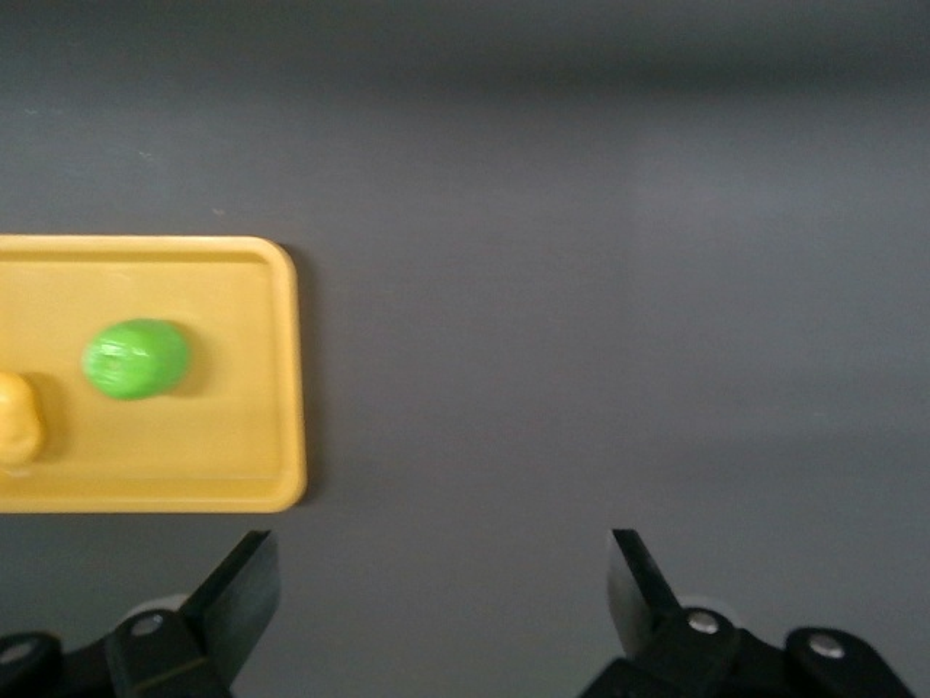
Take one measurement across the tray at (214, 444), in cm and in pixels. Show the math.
Real size ≈ 26.6 cm
Edge pixels: (153, 237), (153, 511)
Size in pixels = 511 - 237 = 274 px
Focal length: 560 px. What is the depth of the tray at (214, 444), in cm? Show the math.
Distance = focal length * real size / size in pixels = 560 * 26.6 / 274 = 54.4 cm
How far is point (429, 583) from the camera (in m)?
0.597
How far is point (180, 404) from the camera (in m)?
0.559
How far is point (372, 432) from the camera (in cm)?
56.8
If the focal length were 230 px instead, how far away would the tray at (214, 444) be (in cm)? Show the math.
Distance = focal length * real size / size in pixels = 230 * 26.6 / 274 = 22.3 cm
